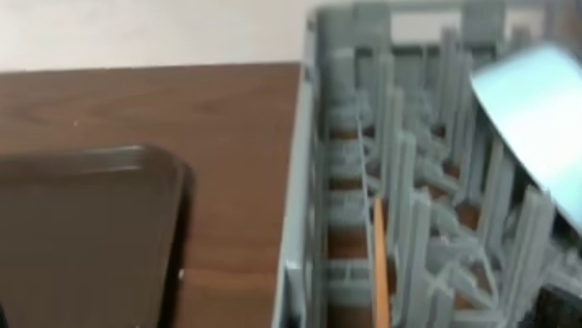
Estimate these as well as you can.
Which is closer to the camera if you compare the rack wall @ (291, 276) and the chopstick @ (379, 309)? rack wall
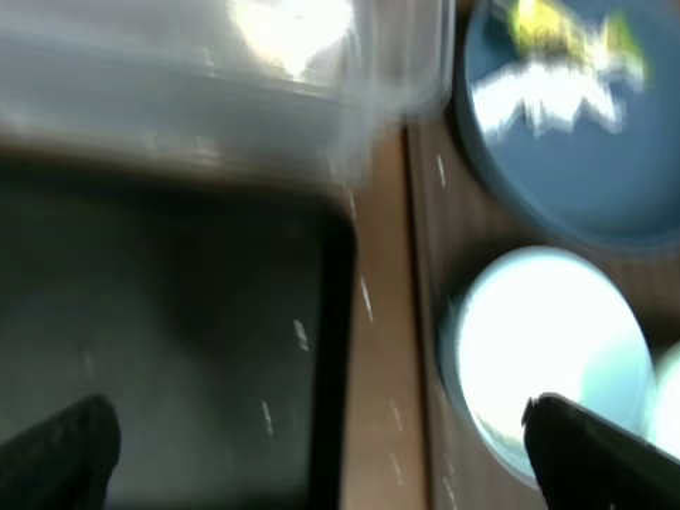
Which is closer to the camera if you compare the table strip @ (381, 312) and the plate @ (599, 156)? table strip
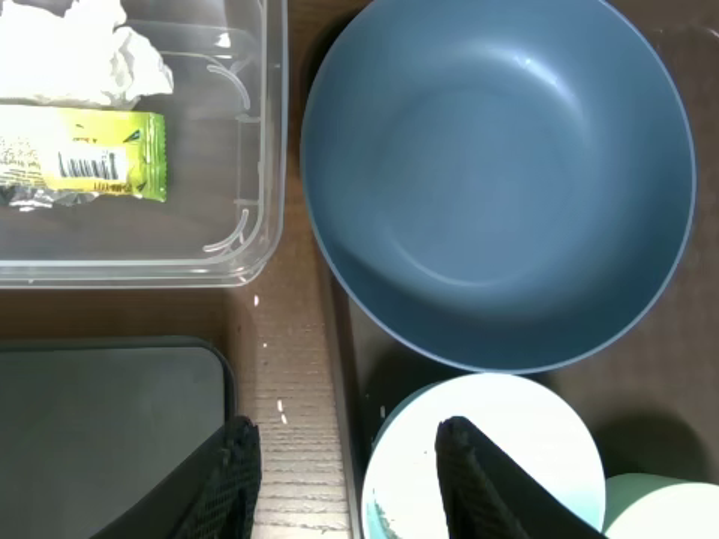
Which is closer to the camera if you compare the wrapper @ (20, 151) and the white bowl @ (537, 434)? wrapper
